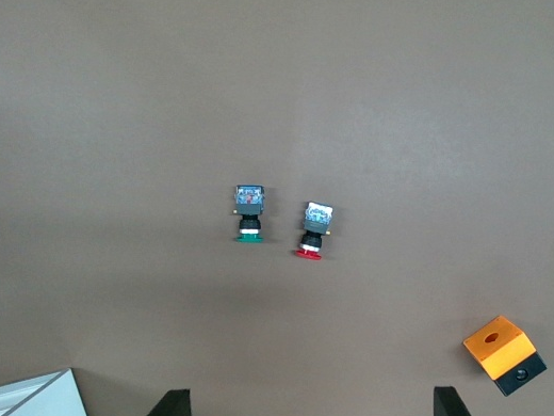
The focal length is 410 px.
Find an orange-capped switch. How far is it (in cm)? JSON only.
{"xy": [502, 349], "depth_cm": 55.2}
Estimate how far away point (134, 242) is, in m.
0.58
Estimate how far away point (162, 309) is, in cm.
60.1
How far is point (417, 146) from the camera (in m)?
0.58
